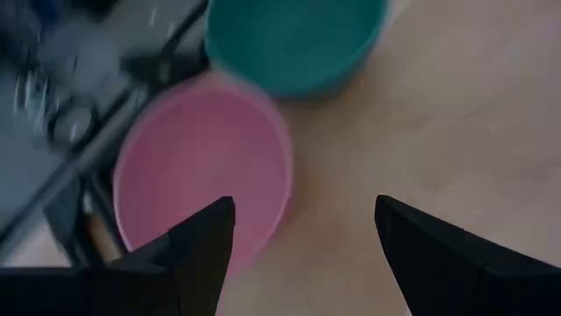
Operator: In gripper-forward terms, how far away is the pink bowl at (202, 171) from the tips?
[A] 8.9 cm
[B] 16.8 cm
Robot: [B] 16.8 cm
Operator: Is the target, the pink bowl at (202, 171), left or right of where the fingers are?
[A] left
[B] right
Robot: [A] left
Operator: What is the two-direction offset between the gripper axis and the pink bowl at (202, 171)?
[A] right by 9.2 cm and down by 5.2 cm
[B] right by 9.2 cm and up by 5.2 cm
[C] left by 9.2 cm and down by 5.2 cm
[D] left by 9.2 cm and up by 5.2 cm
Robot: [C] left by 9.2 cm and down by 5.2 cm
